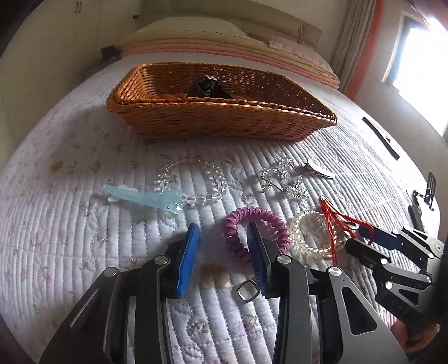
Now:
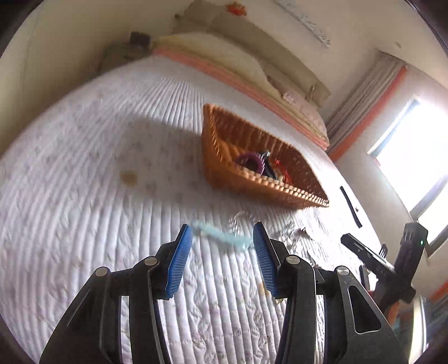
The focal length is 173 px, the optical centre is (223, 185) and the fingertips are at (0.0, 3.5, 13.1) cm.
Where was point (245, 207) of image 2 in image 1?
[194, 153]
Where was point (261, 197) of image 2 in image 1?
[220, 134]
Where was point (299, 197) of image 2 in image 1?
[273, 113]
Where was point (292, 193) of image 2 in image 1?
[258, 109]
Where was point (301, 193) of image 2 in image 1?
[275, 108]
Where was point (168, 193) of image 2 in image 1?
[85, 166]
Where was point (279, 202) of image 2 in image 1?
[252, 135]
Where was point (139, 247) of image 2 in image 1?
[52, 229]
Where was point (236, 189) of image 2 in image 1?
[175, 135]
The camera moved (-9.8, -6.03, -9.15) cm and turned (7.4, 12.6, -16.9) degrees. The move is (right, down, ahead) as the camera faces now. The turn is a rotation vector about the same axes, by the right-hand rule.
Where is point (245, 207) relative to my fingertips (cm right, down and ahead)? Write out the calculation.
Same point in image 1: (194, 153)
Lens distortion: small
With the camera's turn undone = (194, 153) rotated by (-7.4, -12.6, 16.9) degrees = (162, 161)
Parallax in x = 162 - 245 = -83 px
Pixels from centre = 162 - 223 = -61 px
Depth = (focal length * move right - pixels from centre * move ahead) / parallax = (173 * (-9.8) - (-61) * (-9.15)) / (-83) = (-1695.4 - 558.15) / (-83) = -2253.55 / (-83) = 27.2 cm
Right of the camera = (x - centre x) * depth / focal length = (245 - 223) * 27.2 / 173 = 3.5 cm
Down from the camera = (y - centre y) * depth / focal length = (207 - 185) * 27.2 / 173 = 3.5 cm
Offset = (right, down, depth) - fingertips = (3.5, 3.5, 27.2) - (0.0, 3.5, 13.1) = (3.5, 0.0, 14.1) cm
If I closed now, would that point be between the fingertips? no
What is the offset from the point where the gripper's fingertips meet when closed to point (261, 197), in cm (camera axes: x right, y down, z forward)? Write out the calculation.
Same point in image 1: (220, 134)
Lens distortion: small
With the camera's turn undone = (220, 134) rotated by (-7.4, -12.6, 16.9) degrees = (194, 152)
Parallax in x = 194 - 261 = -67 px
Pixels from centre = 194 - 223 = -29 px
Depth = (focal length * move right - pixels from centre * move ahead) / parallax = (173 * (-9.8) - (-29) * (-9.15)) / (-67) = (-1695.4 - 265.35) / (-67) = -1960.75 / (-67) = 29.3 cm
Right of the camera = (x - centre x) * depth / focal length = (261 - 223) * 29.3 / 173 = 6.4 cm
Down from the camera = (y - centre y) * depth / focal length = (197 - 185) * 29.3 / 173 = 2.0 cm
Offset = (right, down, depth) - fingertips = (6.4, 2.0, 29.3) - (0.0, 3.5, 13.1) = (6.4, -1.5, 16.2) cm
If I closed now, would that point be between the fingertips? no
